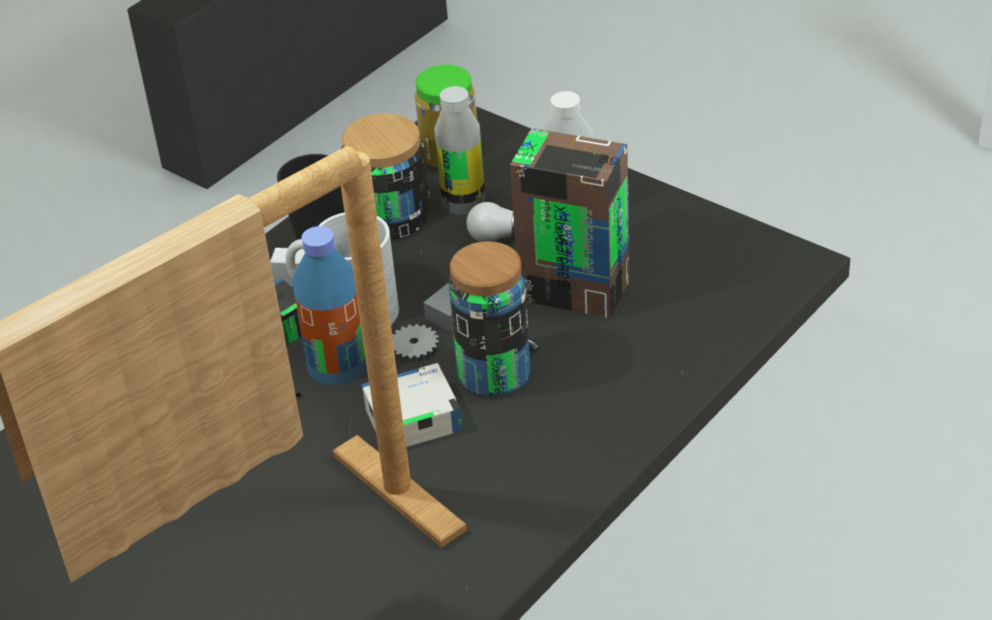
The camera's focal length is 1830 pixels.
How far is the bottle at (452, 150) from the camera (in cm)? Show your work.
True size ~ 4.8 cm
Edge pixels: (436, 152), (481, 148)
Apparent size = sqrt((481 - 436)**2 + (152 - 148)**2) = 45 px
Depth = focal length * true size / apparent size = 1830 * 4.8 / 45 = 195.2 cm
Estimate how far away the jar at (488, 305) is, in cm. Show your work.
True size ~ 15.3 cm
Edge pixels: (484, 241), (494, 395)
Apparent size = sqrt((494 - 484)**2 + (395 - 241)**2) = 154 px
Depth = focal length * true size / apparent size = 1830 * 15.3 / 154 = 181.8 cm
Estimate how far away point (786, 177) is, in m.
3.204
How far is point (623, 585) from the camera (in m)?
2.523
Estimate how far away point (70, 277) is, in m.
3.111
